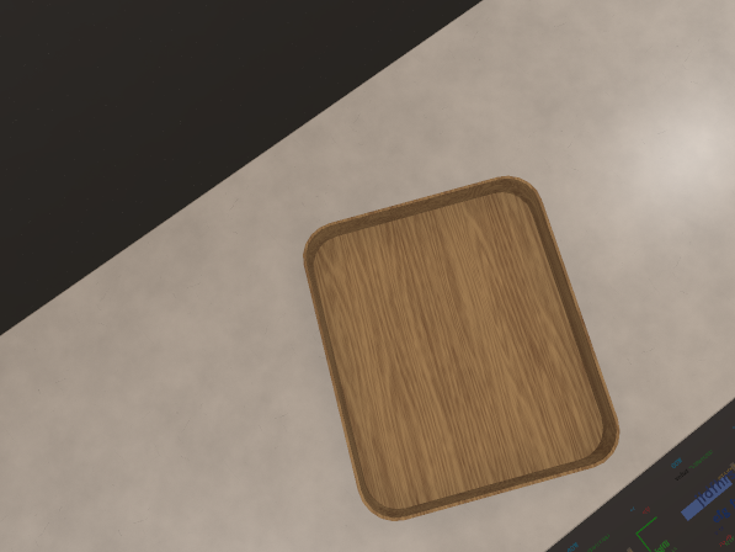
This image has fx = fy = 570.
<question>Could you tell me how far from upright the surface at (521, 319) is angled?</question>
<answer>90°</answer>
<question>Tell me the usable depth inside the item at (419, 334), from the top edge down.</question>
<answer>5 centimeters</answer>
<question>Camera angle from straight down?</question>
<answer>13°</answer>
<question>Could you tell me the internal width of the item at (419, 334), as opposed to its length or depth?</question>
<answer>27 centimeters</answer>
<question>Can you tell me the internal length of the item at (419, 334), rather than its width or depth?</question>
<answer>32 centimeters</answer>
